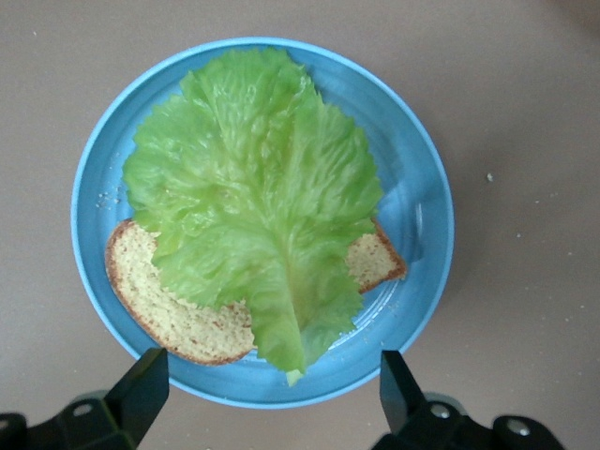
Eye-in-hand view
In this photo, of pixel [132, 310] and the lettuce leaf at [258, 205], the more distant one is pixel [132, 310].
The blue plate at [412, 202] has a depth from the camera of 191mm.
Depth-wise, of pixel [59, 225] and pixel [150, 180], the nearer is pixel [150, 180].
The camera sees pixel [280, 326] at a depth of 174mm.
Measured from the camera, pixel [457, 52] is 189mm away.
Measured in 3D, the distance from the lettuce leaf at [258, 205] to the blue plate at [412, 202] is 82mm.
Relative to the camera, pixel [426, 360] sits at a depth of 229mm.
